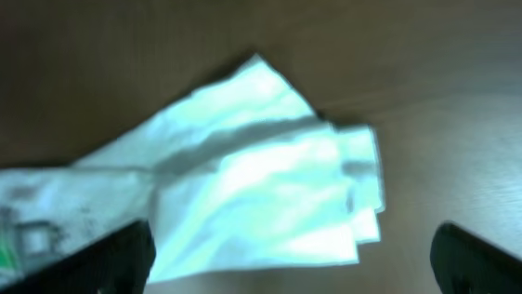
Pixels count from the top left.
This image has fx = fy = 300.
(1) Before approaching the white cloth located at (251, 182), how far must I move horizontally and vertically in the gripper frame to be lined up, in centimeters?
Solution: 3.7 left and 8.5 down
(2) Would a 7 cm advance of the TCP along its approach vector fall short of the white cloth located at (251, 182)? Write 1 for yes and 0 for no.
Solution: 1
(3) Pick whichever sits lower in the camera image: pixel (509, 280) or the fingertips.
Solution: pixel (509, 280)
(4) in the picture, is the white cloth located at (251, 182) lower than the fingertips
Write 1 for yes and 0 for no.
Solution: 0
